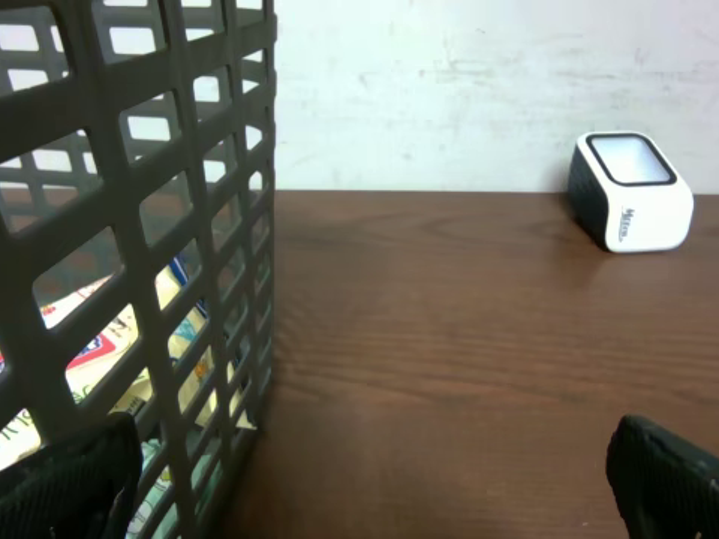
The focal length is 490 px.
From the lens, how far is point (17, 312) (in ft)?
0.306

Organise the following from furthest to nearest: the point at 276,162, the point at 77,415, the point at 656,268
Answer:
the point at 276,162 > the point at 656,268 > the point at 77,415

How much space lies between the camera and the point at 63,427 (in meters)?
0.108

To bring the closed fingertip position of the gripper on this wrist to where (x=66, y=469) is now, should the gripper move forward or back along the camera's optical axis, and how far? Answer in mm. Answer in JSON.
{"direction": "back", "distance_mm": 20}

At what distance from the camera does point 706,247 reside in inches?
18.58

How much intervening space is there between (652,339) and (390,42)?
1.247 ft

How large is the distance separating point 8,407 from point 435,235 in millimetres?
436

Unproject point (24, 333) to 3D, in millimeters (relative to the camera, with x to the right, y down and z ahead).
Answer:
(-65, 12, 96)

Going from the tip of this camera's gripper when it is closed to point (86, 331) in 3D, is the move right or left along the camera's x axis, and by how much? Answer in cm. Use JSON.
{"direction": "left", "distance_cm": 6.5}

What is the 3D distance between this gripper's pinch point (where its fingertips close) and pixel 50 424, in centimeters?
6.8

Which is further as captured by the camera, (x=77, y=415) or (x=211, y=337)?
(x=211, y=337)

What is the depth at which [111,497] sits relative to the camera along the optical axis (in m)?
0.088

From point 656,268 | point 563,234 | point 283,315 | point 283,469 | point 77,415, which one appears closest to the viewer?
point 77,415

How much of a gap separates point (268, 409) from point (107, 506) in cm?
23.1

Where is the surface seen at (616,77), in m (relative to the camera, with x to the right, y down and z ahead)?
(0.280, -0.210, 0.520)

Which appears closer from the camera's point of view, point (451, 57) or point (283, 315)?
point (283, 315)

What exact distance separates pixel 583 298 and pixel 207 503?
329mm

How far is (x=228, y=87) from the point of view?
17.5 cm

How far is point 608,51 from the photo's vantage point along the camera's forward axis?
0.508 meters

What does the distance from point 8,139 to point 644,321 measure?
417 mm

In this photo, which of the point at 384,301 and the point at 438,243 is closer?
the point at 384,301

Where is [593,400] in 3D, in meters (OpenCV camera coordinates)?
(0.154, 0.086, 0.314)

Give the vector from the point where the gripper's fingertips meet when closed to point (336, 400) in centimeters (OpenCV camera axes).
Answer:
(-1.6, 5.2, 22.3)

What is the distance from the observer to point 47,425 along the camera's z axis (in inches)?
4.09

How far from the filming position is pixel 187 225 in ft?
0.521

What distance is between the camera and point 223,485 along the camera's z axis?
245mm
